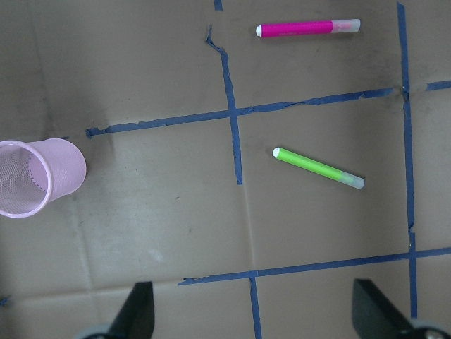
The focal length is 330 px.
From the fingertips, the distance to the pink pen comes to 37.0 cm.
